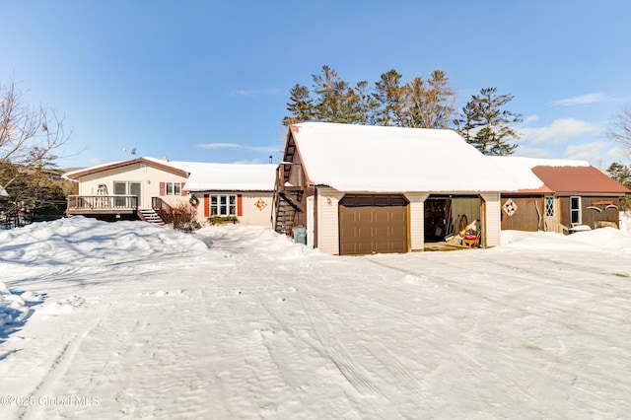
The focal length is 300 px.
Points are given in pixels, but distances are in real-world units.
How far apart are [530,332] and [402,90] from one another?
3039 centimetres

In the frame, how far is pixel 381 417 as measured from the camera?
94.5 inches

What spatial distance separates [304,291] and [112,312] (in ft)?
10.9

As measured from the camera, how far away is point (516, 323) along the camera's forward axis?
452 cm

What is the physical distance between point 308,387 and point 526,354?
2664 millimetres

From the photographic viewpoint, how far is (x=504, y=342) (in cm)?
386

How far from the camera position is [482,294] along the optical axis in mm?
6152

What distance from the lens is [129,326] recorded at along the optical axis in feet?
14.0

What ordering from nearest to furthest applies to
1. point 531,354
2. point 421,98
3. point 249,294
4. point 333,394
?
point 333,394
point 531,354
point 249,294
point 421,98

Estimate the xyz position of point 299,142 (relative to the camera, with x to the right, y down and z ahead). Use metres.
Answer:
(-0.79, -3.27, 14.68)

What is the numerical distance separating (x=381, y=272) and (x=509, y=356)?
499 centimetres

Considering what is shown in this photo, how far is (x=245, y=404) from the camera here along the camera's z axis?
100.0 inches

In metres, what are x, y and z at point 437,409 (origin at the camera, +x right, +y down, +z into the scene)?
(1.01, 1.65, 2.50)

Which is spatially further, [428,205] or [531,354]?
[428,205]

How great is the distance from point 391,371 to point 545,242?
15.3 metres

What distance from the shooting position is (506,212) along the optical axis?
60.1 feet

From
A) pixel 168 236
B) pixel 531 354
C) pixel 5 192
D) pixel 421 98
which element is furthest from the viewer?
pixel 421 98

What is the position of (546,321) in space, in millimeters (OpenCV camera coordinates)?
(3533, 1710, 4629)

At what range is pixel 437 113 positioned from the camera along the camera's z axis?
1177 inches

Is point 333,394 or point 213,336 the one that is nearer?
point 333,394

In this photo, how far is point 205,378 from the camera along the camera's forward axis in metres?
2.95

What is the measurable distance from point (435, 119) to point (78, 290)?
31033mm
